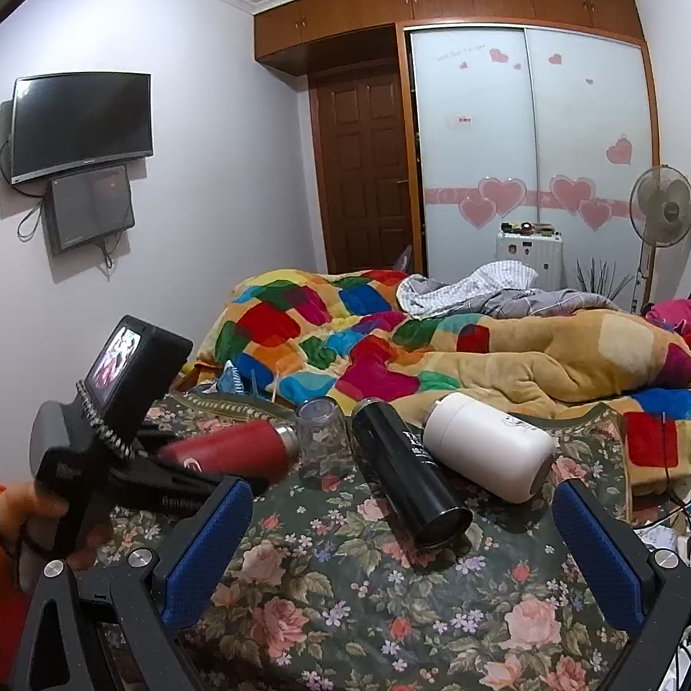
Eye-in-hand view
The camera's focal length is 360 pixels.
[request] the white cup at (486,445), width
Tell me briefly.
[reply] It measures about 3.2in.
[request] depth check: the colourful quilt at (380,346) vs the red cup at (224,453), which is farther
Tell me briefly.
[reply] The colourful quilt.
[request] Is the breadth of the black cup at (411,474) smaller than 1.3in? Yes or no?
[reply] no
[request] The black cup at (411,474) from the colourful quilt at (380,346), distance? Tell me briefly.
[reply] My estimate is 20.9in.
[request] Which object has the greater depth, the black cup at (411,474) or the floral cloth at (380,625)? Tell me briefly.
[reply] It would be the black cup.
